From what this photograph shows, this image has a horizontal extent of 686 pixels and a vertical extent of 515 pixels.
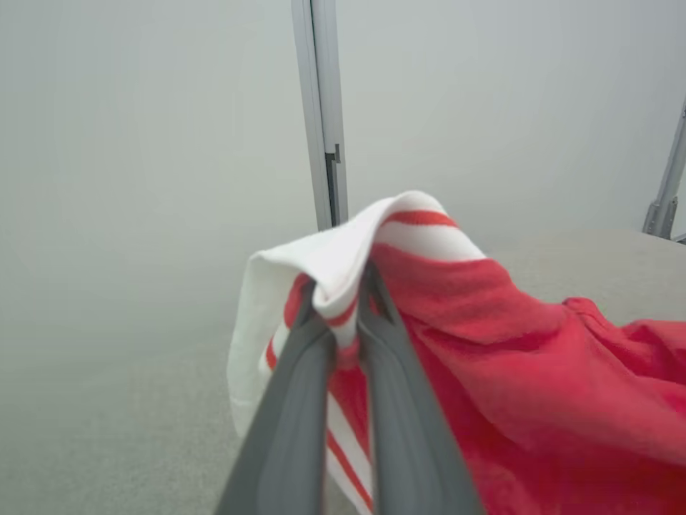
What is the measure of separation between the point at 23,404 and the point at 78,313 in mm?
359

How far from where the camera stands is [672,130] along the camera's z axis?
954 millimetres

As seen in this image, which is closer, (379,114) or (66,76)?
(66,76)

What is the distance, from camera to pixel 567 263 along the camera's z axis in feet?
1.386

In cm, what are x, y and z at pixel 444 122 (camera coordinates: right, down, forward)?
(20.2, -26.9, 68.9)

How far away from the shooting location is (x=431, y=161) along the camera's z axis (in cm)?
71.8

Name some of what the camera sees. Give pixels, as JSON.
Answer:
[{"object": "garment", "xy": [577, 401]}]

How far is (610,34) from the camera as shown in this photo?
0.731 metres

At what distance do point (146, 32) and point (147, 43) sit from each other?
0.046 feet

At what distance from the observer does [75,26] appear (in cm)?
43.6

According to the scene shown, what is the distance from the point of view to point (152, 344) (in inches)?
26.12

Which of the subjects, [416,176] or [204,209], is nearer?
[204,209]

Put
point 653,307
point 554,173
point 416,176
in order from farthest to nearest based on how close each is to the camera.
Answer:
1. point 554,173
2. point 416,176
3. point 653,307

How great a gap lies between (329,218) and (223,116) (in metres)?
0.261

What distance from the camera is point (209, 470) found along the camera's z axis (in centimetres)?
22.3

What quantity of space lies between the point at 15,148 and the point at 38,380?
0.405m

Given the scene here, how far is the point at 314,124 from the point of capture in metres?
0.605

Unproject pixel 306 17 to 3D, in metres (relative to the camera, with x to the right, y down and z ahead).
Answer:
(-0.056, -0.371, 0.530)
